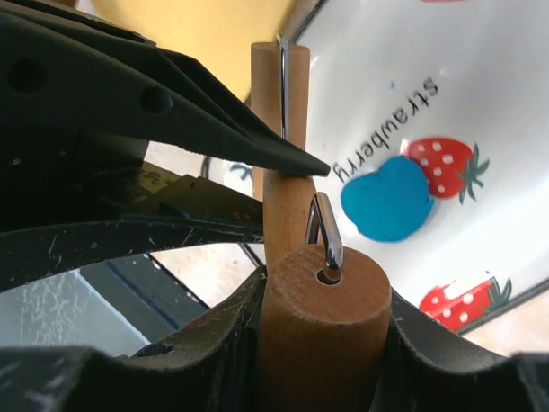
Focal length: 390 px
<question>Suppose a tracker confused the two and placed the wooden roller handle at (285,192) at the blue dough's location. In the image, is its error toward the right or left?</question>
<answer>right</answer>
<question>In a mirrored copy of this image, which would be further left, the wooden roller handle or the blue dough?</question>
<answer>the blue dough</answer>
